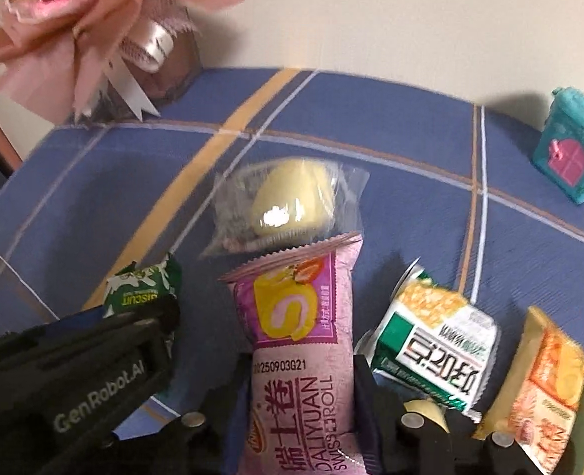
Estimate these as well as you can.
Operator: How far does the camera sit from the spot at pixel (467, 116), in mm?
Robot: 267 mm
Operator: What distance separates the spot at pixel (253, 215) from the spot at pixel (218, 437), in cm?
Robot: 12.3 cm
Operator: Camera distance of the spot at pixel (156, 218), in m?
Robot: 0.225 m
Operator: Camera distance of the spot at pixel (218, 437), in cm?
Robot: 6.4 cm
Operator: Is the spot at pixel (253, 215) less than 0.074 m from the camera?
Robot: no
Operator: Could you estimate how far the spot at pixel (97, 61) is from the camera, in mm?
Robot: 206 mm
